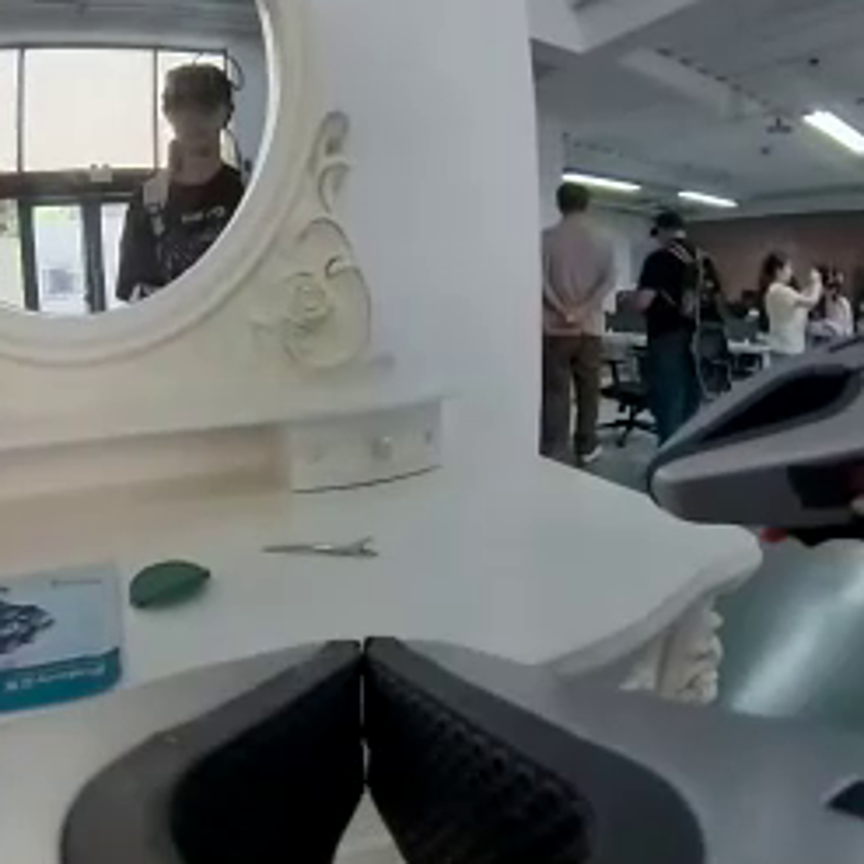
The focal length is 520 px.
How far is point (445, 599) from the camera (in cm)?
33.1
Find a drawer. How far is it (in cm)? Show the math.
Pixel: (379, 442)
Opposite edges: (284, 462), (440, 436)
Size in pixels = √((440 - 284)² + (462 - 436)²) = 158 px
True size ≈ 17.0 cm
Depth = focal length · true size / size in pixels = 520 · 17.0 / 158 = 55.9 cm
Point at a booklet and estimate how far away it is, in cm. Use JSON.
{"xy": [22, 641], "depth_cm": 26.2}
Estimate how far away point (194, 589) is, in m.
0.338
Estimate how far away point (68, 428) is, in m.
0.439
